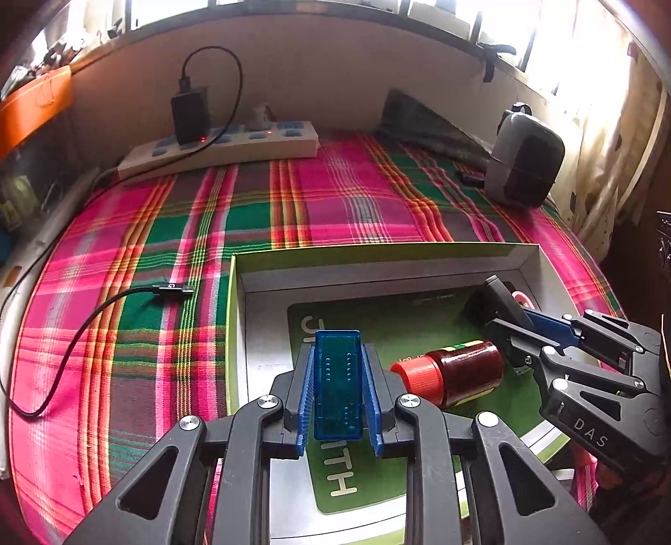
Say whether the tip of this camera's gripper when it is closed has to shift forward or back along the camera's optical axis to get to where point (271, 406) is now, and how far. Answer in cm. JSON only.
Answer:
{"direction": "back", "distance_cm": 5.6}

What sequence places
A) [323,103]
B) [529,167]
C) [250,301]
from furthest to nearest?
[323,103] > [529,167] > [250,301]

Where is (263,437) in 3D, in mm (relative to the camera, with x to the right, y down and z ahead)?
(-21, 45, 65)

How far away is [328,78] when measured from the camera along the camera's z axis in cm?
28.9

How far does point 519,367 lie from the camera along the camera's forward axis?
0.133m

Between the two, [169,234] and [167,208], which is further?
[167,208]

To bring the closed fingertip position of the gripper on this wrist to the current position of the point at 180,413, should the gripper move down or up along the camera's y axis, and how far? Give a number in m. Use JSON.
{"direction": "down", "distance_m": 0.033}

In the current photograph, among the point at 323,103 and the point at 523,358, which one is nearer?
the point at 523,358

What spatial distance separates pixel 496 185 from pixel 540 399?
0.850 feet

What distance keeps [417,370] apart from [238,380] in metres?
0.081

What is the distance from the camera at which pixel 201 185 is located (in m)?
0.231

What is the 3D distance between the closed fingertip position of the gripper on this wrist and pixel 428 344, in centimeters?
6.0

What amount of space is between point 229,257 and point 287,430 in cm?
13.6

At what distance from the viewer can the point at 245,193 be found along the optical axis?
224 millimetres

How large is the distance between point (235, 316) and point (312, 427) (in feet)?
0.217

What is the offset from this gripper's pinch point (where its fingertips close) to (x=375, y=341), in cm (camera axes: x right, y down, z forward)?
(2.4, -0.2, 1.6)

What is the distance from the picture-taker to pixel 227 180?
0.238 metres

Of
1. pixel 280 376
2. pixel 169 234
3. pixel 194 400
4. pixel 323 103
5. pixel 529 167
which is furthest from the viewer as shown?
pixel 323 103

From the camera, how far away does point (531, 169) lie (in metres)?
0.234

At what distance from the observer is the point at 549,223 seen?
30.1 cm

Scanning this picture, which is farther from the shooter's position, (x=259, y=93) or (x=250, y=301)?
(x=259, y=93)

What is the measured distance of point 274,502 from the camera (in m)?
0.086

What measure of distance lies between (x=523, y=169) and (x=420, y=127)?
0.181 meters

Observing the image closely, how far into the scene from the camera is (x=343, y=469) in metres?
0.101

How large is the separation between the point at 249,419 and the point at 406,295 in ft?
0.426

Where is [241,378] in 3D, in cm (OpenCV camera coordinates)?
(-4.5, 4.4, 11.2)

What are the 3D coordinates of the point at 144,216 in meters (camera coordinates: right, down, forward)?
(-0.184, -0.066, 0.193)
